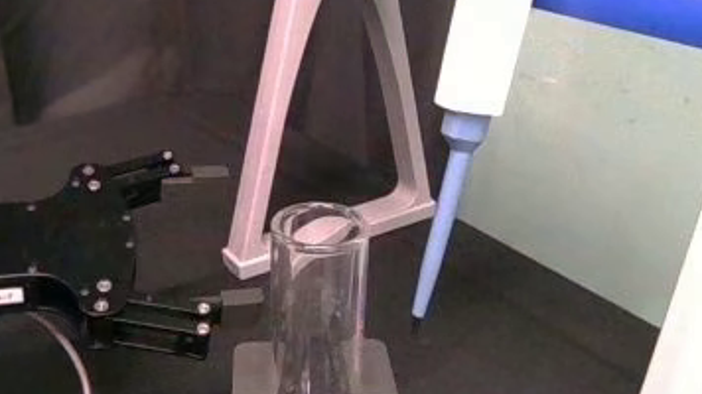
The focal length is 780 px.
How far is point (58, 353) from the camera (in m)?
0.439
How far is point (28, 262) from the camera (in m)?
0.325
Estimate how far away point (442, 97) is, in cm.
32.1
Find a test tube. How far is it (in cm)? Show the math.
Pixel: (316, 235)
Edges: (275, 363), (359, 363)
Size in pixels = 359 - 275 = 84 px
Real size ≈ 1.6 cm
Distance from the camera = focal length * real size / size in pixels = 780 * 1.6 / 84 = 14.9 cm
